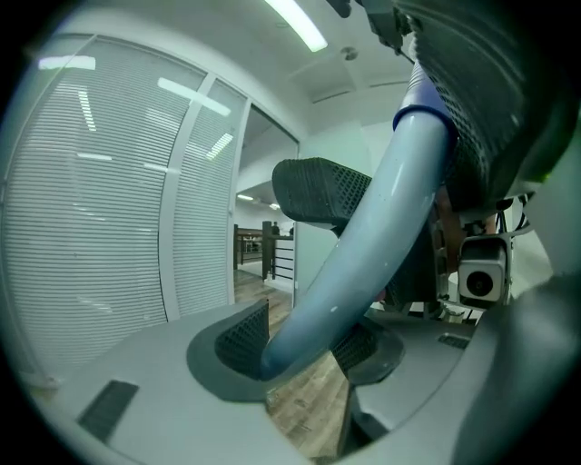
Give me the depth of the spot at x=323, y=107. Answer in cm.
202.6 centimetres.

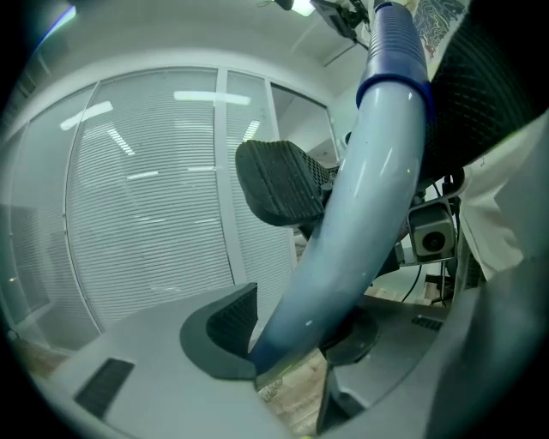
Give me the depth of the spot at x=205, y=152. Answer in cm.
76.8 centimetres.

